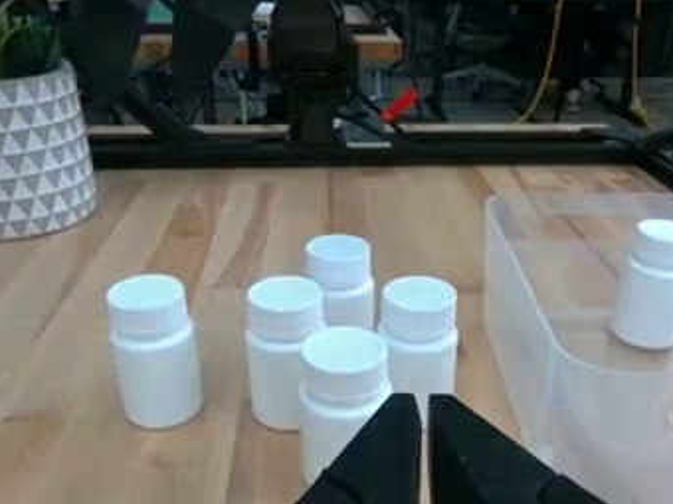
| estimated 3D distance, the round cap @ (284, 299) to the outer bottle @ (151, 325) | 6.3cm. |
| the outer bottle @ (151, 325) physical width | 3.9cm. |
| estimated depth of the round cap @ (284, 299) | 30.2cm. |
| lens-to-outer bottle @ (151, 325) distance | 29.9cm. |
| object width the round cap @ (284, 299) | 3.4cm. |
